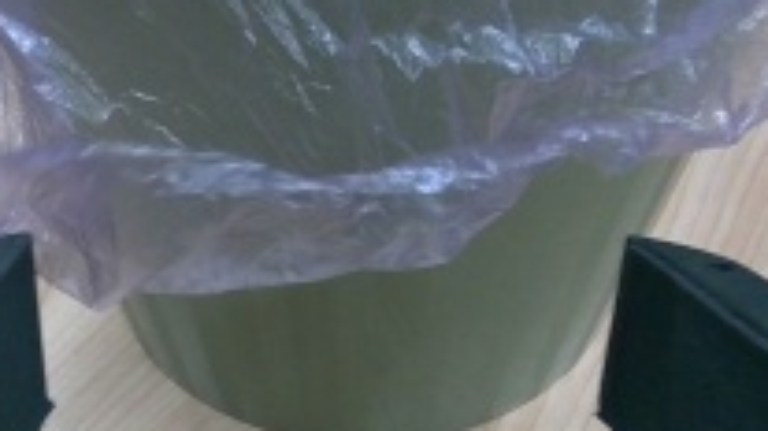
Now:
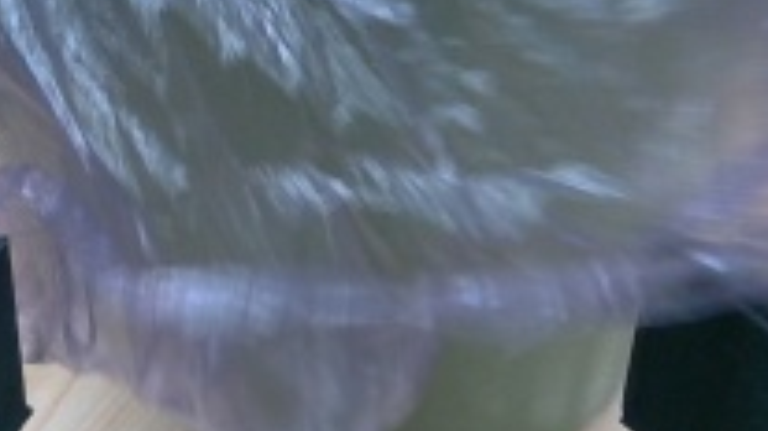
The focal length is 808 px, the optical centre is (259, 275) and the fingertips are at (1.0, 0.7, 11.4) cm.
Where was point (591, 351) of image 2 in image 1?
[571, 313]
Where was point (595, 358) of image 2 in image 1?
[572, 321]
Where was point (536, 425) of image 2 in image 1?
[508, 378]
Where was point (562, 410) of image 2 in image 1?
[534, 367]
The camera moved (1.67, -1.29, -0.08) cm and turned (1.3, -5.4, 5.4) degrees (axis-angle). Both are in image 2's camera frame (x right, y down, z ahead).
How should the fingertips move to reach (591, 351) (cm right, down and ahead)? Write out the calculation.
Same point in image 1: (571, 313)
Lens distortion: small
With the camera's turn undone = (571, 313) rotated by (-1.3, 5.4, -5.4) degrees = (666, 299)
Shift in x = 666 - 591 = 75 px
Pixels from centre = 666 - 259 = 407 px
Depth = (focal length * move right - pixels from centre * move ahead) / shift = (808 * 1.67 - 407 * (-0.08)) / 75 = (1349.36 - (-32.56)) / 75 = 1381.92 / 75 = 18.4 cm
Right of the camera = (x - centre x) * depth / focal length = (591 - 259) * 18.4 / 808 = 7.6 cm
Down from the camera = (y - centre y) * depth / focal length = (351 - 275) * 18.4 / 808 = 1.7 cm
From the fingertips = (right, down, depth) - fingertips = (7.6, 1.7, 18.4) - (1.0, 0.7, 11.4) = (6.6, 1.0, 7.0) cm
If I closed now, would that point be between the fingertips? no
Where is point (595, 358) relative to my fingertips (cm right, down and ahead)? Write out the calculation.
Same point in image 1: (572, 321)
Lens distortion: small
With the camera's turn undone = (572, 321) rotated by (-1.3, 5.4, -5.4) degrees = (668, 307)
Shift in x = 668 - 595 = 73 px
Pixels from centre = 668 - 259 = 409 px
Depth = (focal length * move right - pixels from centre * move ahead) / shift = (808 * 1.67 - 409 * (-0.08)) / 73 = (1349.36 - (-32.72)) / 73 = 1382.08 / 73 = 18.9 cm
Right of the camera = (x - centre x) * depth / focal length = (595 - 259) * 18.9 / 808 = 7.9 cm
Down from the camera = (y - centre y) * depth / focal length = (358 - 275) * 18.9 / 808 = 1.9 cm
From the fingertips = (right, down, depth) - fingertips = (7.9, 1.9, 18.9) - (1.0, 0.7, 11.4) = (6.9, 1.2, 7.5) cm
If I closed now, would that point be between the fingertips? no
